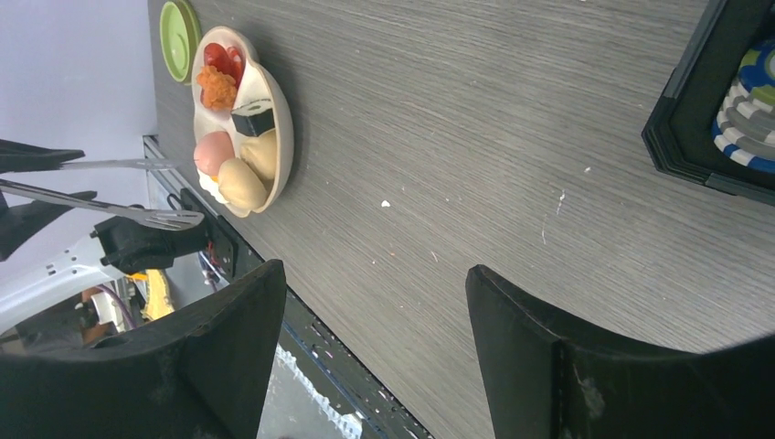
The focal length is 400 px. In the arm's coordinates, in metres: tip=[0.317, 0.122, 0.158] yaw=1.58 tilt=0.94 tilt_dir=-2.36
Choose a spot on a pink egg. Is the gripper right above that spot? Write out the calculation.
Pink egg: at (214, 151)
Spot straight below the gripper: (539, 209)
Offset right in the picture ~ -0.358 m
Offset up in the picture ~ 0.023 m
Picture right, in the arm's axes = (cos(yaw), sin(yaw)) = (cos(1.58), sin(1.58)) = (-0.009, 1.000)
Picture up, in the arm's axes = (-sin(yaw), cos(yaw)) = (-1.000, -0.009)
Move = offset right * picture right + offset up * picture up = -0.358 * (-0.009, 1.000) + 0.023 * (-1.000, -0.009) = (-0.020, -0.358) m
New position = tip + move = (0.317, 0.122) + (-0.020, -0.358) = (0.297, -0.236) m
Length of the move = sqrt((-0.020)**2 + (-0.358)**2) = 0.359 m
Lined up (within 0.02 m)? 0.359 >= 0.02, so no
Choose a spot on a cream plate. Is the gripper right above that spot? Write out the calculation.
Cream plate: at (260, 87)
Spot straight below the gripper: (539, 209)
Offset right in the picture ~ -0.285 m
Offset up in the picture ~ 0.090 m
Picture right, in the arm's axes = (cos(yaw), sin(yaw)) = (cos(1.58), sin(1.58)) = (-0.009, 1.000)
Picture up, in the arm's axes = (-sin(yaw), cos(yaw)) = (-1.000, -0.009)
Move = offset right * picture right + offset up * picture up = -0.285 * (-0.009, 1.000) + 0.090 * (-1.000, -0.009) = (-0.087, -0.286) m
New position = tip + move = (0.317, 0.122) + (-0.087, -0.286) = (0.230, -0.164) m
Length of the move = sqrt((-0.087)**2 + (-0.286)**2) = 0.299 m
Lined up (within 0.02 m)? 0.299 >= 0.02, so no
